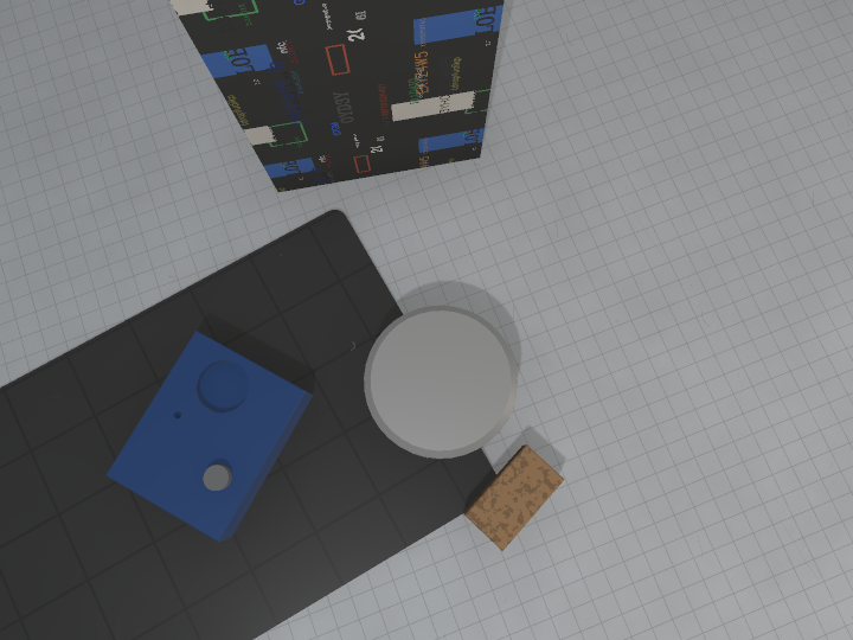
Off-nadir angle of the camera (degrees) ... 12
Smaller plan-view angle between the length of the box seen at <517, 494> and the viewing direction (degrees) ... 45
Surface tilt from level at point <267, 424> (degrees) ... 0
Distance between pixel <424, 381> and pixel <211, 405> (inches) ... 5
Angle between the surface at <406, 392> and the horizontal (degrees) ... 0
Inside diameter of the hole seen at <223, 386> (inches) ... 1
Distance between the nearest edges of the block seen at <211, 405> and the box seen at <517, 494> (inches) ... 4
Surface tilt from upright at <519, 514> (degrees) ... 90
